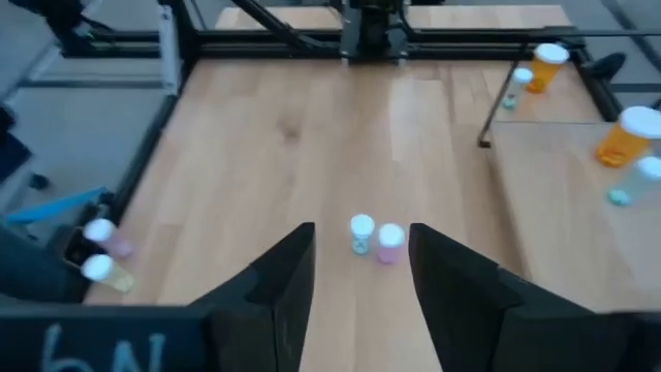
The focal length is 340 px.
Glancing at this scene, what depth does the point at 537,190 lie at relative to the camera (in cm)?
40.5

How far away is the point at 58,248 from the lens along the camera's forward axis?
38.4 cm

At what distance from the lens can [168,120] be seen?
0.58 m

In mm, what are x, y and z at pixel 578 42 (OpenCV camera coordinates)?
(458, -252, 602)

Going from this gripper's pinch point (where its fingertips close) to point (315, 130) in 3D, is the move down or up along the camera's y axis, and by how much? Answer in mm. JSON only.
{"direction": "up", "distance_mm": 100}

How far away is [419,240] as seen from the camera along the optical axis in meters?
0.10

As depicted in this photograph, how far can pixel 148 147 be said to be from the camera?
543 millimetres

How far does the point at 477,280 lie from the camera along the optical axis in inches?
2.69

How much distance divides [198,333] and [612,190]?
0.50 meters

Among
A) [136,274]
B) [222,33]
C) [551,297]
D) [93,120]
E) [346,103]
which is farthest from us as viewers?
[93,120]

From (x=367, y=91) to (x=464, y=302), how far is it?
554mm

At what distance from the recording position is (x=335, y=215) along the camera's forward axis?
0.45 metres

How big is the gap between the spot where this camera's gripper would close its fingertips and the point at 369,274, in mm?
312

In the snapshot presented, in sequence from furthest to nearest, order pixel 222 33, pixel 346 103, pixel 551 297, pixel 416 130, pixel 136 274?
1. pixel 222 33
2. pixel 346 103
3. pixel 416 130
4. pixel 136 274
5. pixel 551 297

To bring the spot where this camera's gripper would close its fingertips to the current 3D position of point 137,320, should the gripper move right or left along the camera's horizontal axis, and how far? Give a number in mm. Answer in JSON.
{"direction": "left", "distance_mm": 30}

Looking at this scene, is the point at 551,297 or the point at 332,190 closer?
the point at 551,297

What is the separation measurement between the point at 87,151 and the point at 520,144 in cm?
192.1

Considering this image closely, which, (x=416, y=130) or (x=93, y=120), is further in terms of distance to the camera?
(x=93, y=120)

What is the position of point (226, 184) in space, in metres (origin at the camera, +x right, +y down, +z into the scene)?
(-0.152, 0.005, 0.492)

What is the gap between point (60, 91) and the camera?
197.0 centimetres

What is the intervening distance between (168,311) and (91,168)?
1933 mm

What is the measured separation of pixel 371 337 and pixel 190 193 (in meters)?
0.32

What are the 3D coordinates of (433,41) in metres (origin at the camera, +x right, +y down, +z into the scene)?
(0.206, -0.275, 0.656)

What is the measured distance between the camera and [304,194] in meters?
0.47

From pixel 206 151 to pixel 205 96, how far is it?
0.14m

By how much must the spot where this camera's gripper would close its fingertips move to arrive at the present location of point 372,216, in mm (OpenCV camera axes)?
(47, 29, 340)

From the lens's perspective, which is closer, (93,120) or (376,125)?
(376,125)
